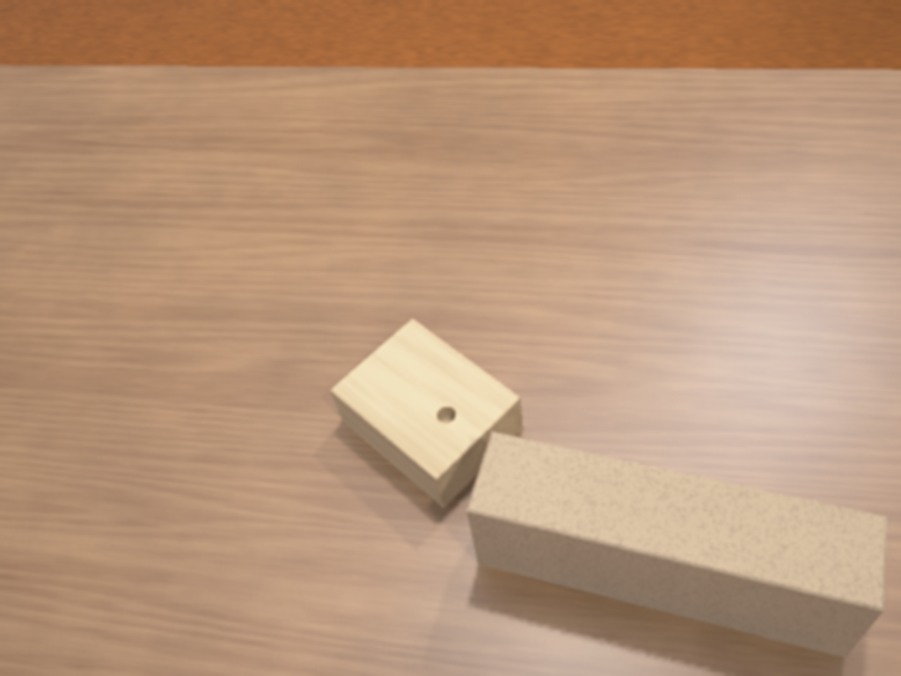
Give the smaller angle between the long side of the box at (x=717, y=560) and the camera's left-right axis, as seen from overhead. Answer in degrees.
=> 17
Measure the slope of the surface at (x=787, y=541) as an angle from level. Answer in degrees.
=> 0
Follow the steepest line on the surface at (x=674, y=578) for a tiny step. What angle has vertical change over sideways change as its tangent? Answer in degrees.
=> 90
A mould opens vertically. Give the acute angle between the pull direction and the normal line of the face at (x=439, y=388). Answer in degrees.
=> 0
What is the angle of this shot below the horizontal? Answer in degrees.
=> 53
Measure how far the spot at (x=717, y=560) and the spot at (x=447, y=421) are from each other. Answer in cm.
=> 12
